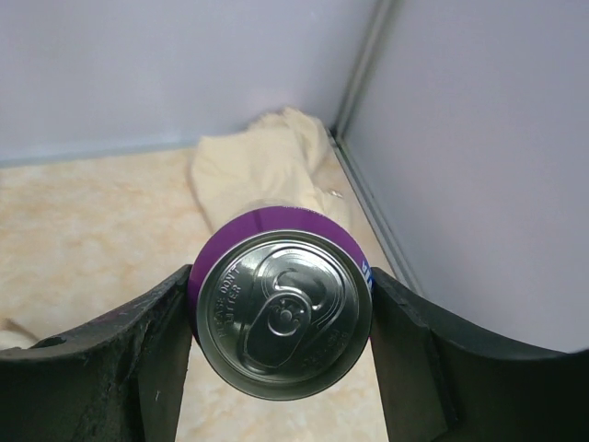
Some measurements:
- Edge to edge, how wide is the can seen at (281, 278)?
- Around 5.8 cm, I'd say.
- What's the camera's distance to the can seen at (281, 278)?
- Approximately 10.9 cm.
